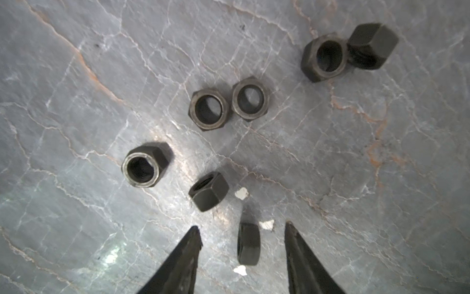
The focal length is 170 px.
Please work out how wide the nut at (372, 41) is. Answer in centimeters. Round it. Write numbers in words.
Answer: Two centimetres.
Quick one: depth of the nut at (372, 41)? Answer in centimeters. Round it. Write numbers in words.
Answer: Eight centimetres.
